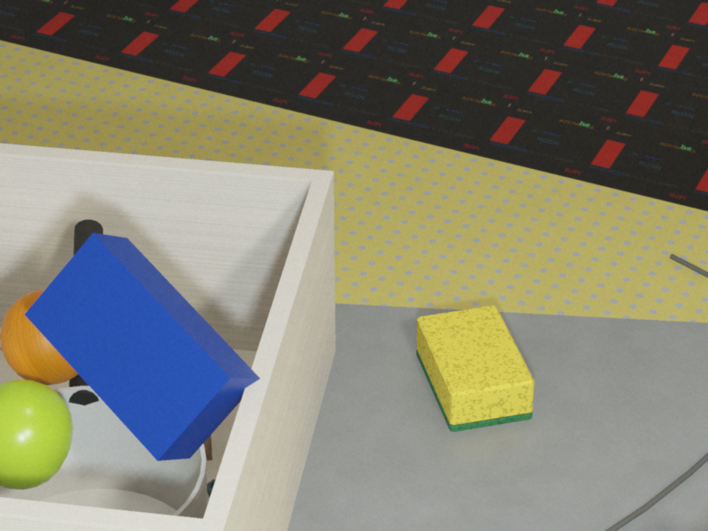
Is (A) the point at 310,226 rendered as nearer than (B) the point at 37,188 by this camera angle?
Yes

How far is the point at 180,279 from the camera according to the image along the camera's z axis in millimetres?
1556

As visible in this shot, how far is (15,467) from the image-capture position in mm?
1314

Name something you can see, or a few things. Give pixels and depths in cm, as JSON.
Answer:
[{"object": "sponge", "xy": [474, 369], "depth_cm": 151.0}]

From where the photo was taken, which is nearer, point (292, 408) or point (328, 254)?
point (292, 408)

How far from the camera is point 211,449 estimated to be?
57.94 inches

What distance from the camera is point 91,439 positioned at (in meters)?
1.422

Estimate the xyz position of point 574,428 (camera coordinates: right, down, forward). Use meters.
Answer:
(0.166, 0.123, 1.512)

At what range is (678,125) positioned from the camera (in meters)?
3.052

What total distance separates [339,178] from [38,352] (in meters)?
0.497

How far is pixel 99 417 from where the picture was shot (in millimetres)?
1411

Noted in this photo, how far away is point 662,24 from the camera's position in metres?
3.313

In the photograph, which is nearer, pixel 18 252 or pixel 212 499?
pixel 212 499

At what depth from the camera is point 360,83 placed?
3.158m

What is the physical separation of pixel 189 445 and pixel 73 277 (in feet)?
0.431

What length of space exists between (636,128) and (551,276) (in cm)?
141.6

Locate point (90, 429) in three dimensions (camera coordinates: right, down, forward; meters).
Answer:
(-0.187, 0.116, 1.417)

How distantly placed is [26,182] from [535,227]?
45.7 cm
